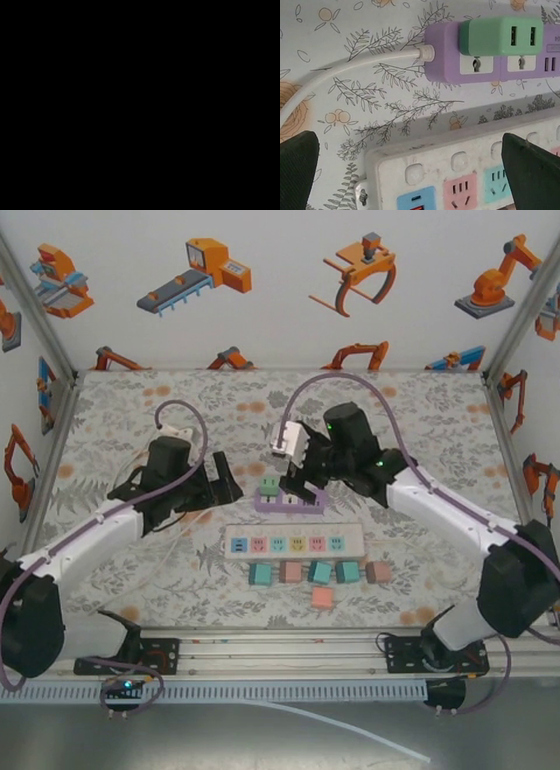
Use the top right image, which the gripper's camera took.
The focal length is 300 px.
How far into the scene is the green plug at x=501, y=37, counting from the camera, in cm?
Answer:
19.1 centimetres.
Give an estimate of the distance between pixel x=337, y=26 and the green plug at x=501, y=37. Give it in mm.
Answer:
116 millimetres.
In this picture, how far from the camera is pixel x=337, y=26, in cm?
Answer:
21.6 centimetres.
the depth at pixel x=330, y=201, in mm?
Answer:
234 millimetres.
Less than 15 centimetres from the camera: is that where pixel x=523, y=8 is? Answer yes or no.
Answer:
No.
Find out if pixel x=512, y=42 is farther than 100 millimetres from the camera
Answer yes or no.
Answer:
Yes.
